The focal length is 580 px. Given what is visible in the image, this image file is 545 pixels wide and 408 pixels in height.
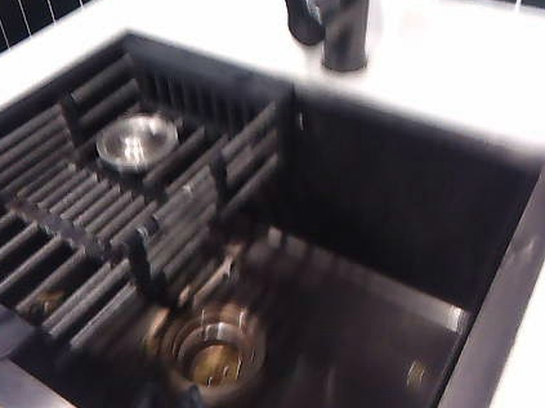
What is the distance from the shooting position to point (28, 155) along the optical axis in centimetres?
57.6

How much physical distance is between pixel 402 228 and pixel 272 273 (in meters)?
0.16

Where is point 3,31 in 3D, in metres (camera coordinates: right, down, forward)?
(-0.494, -0.316, 1.045)

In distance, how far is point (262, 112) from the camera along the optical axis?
22.70 inches

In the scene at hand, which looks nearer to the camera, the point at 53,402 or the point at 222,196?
the point at 53,402

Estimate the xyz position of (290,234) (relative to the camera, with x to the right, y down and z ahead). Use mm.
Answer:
(22, 37, 710)

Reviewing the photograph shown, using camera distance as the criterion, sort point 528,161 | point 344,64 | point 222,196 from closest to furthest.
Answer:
1. point 528,161
2. point 222,196
3. point 344,64

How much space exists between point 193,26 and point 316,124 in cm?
22.0

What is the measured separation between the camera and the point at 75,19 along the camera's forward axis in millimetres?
719

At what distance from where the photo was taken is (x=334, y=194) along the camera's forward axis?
2.058 feet

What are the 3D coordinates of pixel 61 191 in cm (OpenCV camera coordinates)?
(-21.7, -1.3, 59.4)

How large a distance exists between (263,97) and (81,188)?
209 millimetres

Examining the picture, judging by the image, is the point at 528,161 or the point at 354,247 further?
the point at 354,247

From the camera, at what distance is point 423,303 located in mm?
635

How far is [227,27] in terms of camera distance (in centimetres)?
68.3

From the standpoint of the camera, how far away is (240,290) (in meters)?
0.65

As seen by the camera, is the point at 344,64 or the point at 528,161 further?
the point at 344,64

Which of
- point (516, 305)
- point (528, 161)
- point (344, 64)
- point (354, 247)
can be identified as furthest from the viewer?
point (354, 247)

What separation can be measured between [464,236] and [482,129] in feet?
0.35

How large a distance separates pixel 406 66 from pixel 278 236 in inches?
9.69

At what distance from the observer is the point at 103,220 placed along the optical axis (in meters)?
0.56

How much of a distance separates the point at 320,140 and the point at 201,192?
147mm

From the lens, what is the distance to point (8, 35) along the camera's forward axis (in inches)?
41.06
